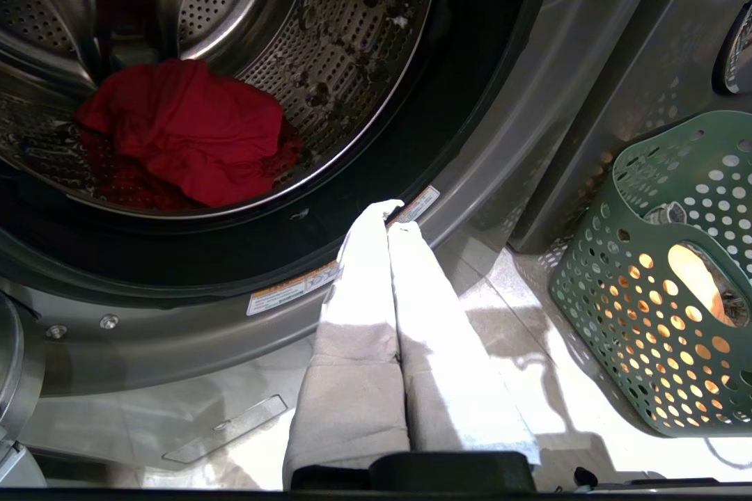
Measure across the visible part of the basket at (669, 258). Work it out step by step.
True size ≈ 44.7 cm
Opposite edges: (669, 130), (669, 435)
Size in pixels = 435 - 130 = 305 px
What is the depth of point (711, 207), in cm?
73.2
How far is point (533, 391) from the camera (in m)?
0.75
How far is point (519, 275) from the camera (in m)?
0.84
